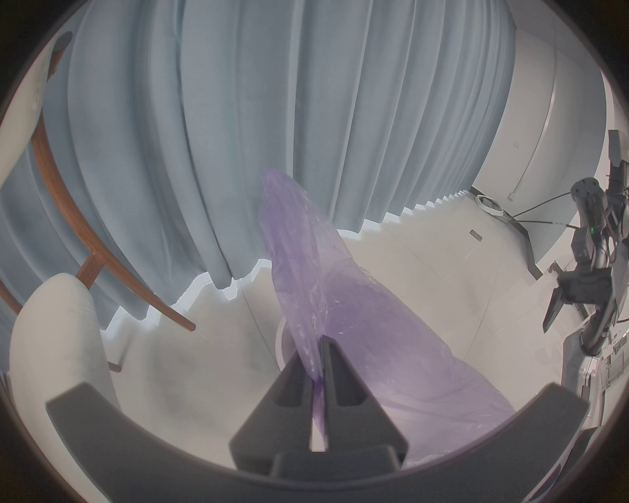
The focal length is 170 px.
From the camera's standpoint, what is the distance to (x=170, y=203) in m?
0.340

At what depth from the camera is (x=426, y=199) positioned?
3.593 ft

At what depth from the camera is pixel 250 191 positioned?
43.2cm

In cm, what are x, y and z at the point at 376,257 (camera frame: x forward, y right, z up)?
(74.3, 28.2, -2.8)

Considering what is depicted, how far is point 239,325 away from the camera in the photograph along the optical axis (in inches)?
19.07

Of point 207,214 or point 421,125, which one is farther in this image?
point 421,125

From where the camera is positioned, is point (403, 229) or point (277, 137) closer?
point (277, 137)

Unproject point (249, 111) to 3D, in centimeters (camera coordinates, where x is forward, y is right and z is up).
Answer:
(29.1, -14.2, 30.7)

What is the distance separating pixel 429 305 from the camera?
595mm

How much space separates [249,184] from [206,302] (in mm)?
420

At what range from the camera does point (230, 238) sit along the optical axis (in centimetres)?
43.9

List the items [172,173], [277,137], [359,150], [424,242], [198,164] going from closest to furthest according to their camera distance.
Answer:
[172,173]
[198,164]
[277,137]
[359,150]
[424,242]

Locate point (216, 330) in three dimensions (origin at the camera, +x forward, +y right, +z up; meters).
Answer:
(0.460, -0.306, -0.248)

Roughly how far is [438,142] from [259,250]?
42.34 inches

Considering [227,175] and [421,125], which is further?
[421,125]

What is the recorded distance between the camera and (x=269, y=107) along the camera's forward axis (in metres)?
0.280

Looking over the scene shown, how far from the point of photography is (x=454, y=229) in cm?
102.0

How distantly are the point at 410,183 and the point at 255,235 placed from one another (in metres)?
0.815

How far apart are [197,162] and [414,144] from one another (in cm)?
85.9

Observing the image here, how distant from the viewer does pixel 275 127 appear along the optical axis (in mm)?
306

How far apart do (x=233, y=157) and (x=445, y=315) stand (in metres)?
0.897

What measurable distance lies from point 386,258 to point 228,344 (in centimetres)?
70.8

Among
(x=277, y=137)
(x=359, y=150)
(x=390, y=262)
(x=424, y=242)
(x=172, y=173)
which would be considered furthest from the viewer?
(x=424, y=242)
